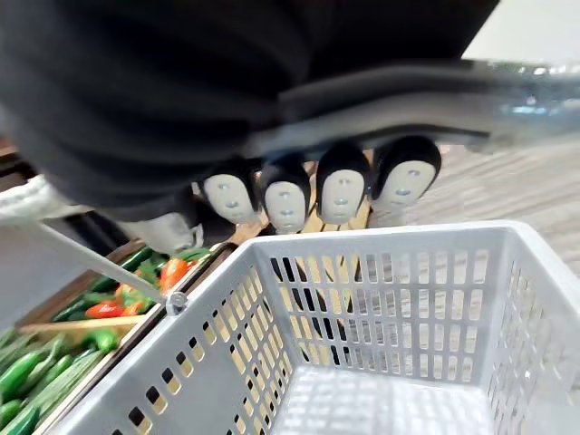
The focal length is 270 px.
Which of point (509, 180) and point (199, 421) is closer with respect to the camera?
point (199, 421)

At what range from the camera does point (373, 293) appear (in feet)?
0.941

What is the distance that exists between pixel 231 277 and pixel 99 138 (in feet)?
0.781

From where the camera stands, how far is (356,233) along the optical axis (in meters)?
0.269

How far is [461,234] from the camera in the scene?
0.235m

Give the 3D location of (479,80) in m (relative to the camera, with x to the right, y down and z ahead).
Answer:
(0.044, -0.033, 0.061)

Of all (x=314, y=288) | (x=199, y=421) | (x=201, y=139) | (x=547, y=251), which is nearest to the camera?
(x=201, y=139)

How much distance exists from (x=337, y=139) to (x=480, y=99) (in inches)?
1.29

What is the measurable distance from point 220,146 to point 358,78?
0.120 ft

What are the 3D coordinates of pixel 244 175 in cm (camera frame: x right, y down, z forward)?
(-1.1, -1.5, 8.0)

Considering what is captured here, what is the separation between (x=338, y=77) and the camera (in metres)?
0.064

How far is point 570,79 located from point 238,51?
75 millimetres

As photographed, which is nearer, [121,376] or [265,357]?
[121,376]

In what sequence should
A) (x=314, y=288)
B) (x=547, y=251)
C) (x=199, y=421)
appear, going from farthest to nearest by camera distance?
(x=314, y=288)
(x=199, y=421)
(x=547, y=251)

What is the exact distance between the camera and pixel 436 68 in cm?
6.1

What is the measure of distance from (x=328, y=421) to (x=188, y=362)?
0.614ft

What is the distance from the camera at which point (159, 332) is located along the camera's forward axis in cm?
21.5

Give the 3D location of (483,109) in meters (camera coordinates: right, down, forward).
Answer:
(0.045, -0.027, 0.061)

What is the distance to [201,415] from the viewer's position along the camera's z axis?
0.752 ft

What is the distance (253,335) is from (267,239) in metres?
0.105

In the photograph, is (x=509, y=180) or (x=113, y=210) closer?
(x=113, y=210)

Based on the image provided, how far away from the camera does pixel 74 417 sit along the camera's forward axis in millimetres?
157

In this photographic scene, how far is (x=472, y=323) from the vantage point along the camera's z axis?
259mm
